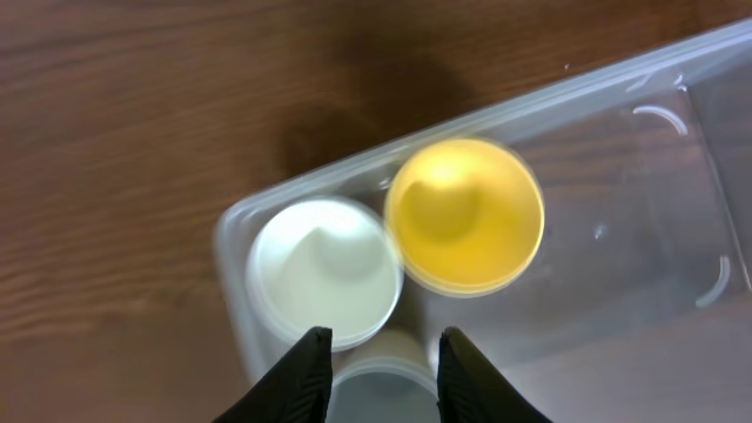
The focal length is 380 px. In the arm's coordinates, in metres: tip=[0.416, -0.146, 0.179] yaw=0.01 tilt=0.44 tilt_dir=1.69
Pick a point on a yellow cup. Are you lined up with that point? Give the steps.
Yellow cup: pixel (463, 209)
Where the gripper would land: (386, 277)
Offset right in the picture ~ 0.041 m
Offset up in the picture ~ 0.034 m
Picture right, in the arm's axes = (cos(yaw), sin(yaw)) = (cos(0.01), sin(0.01)) = (1.000, 0.010)
Picture up, in the arm's axes = (-sin(yaw), cos(yaw)) = (-0.010, 1.000)
Move = offset right * picture right + offset up * picture up = 0.041 * (1.000, 0.010) + 0.034 * (-0.010, 1.000) = (0.041, 0.034) m
New position = tip + move = (0.416, -0.146) + (0.041, 0.034) = (0.457, -0.112) m
Length of the move = sqrt(0.041**2 + 0.034**2) = 0.053 m
Lined up (within 0.02 m)? 0.053 >= 0.02, so no
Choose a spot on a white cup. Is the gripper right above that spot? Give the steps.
White cup: pixel (324, 262)
Where the gripper would land: (386, 277)
Offset right in the picture ~ -0.032 m
Offset up in the picture ~ 0.005 m
Picture right, in the arm's axes = (cos(yaw), sin(yaw)) = (cos(0.01), sin(0.01)) = (1.000, 0.010)
Picture up, in the arm's axes = (-sin(yaw), cos(yaw)) = (-0.010, 1.000)
Move = offset right * picture right + offset up * picture up = -0.032 * (1.000, 0.010) + 0.005 * (-0.010, 1.000) = (-0.032, 0.005) m
New position = tip + move = (0.416, -0.146) + (-0.032, 0.005) = (0.384, -0.141) m
Length of the move = sqrt((-0.032)**2 + 0.005**2) = 0.032 m
Lined up (within 0.02 m)? 0.032 >= 0.02, so no
